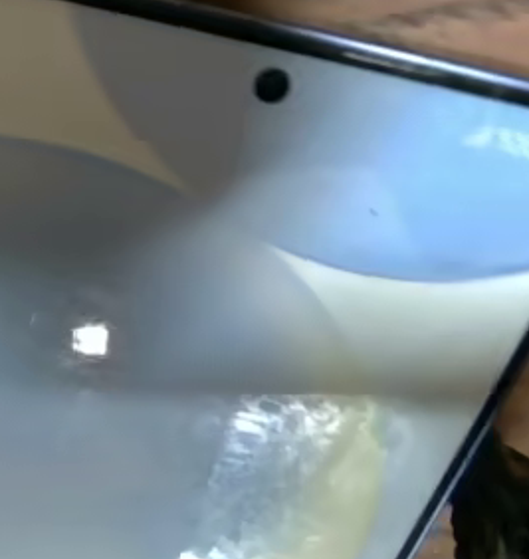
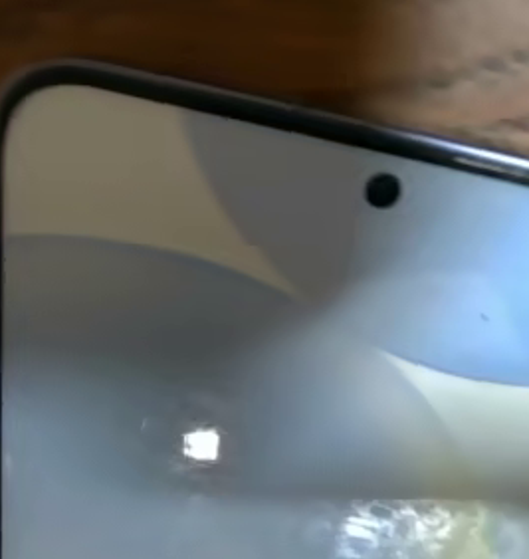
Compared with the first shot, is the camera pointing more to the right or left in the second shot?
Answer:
left
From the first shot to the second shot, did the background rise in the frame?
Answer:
no
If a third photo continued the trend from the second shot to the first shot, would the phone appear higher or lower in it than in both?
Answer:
higher
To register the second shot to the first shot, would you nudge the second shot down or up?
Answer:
up
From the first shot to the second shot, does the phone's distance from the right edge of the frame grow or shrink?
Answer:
shrink
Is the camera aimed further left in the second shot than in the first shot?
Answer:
yes
